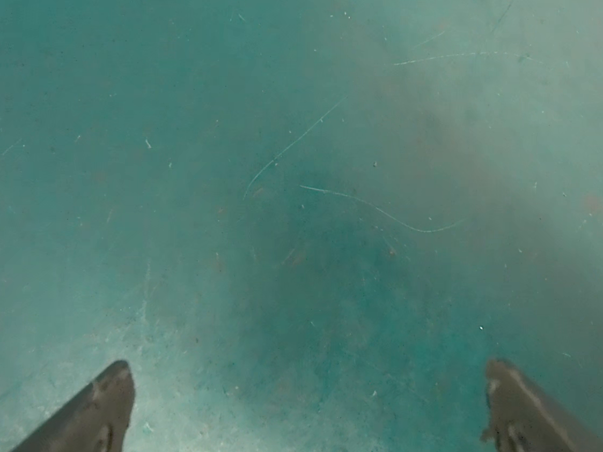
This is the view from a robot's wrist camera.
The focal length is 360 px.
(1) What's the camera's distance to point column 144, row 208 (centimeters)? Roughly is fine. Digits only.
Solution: 20
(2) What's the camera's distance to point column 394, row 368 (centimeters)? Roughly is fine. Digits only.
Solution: 21
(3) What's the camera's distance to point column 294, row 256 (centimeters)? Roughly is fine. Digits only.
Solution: 21
